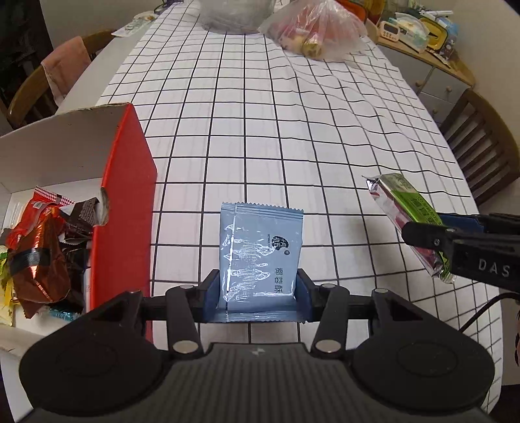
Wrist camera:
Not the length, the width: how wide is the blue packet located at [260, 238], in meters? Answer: 0.048
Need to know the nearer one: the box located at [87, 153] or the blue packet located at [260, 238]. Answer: blue packet
